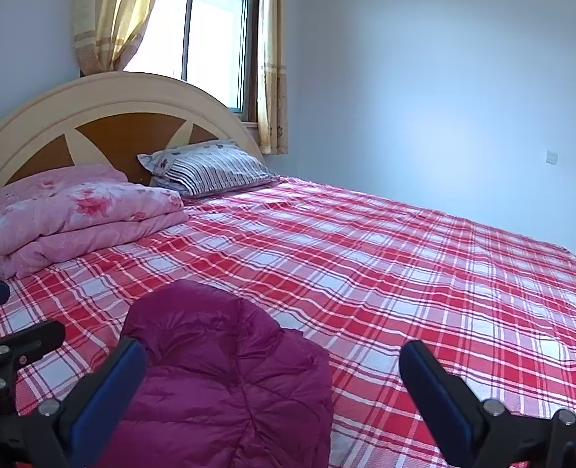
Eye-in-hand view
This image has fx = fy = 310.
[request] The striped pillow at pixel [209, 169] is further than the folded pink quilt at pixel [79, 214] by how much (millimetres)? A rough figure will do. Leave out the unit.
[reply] 610
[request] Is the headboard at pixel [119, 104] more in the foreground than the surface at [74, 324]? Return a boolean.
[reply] false
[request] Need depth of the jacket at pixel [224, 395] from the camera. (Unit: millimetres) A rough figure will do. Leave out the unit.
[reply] 252
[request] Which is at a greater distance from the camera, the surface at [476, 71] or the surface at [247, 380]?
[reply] surface at [476, 71]
